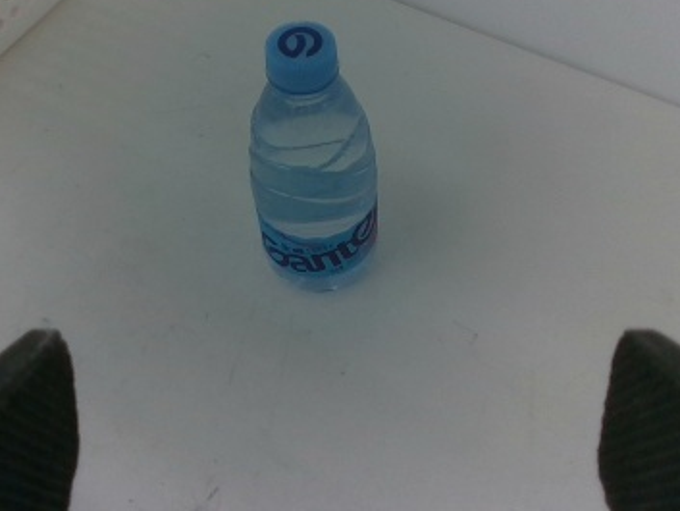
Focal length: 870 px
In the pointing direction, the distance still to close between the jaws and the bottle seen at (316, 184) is 0.28 m.
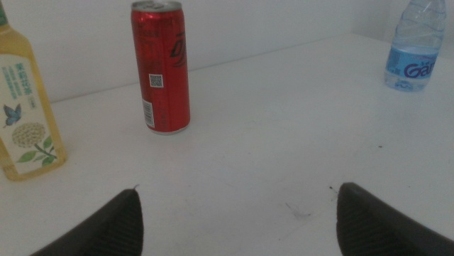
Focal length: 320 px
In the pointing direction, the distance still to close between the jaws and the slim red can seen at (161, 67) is 0.25 m.
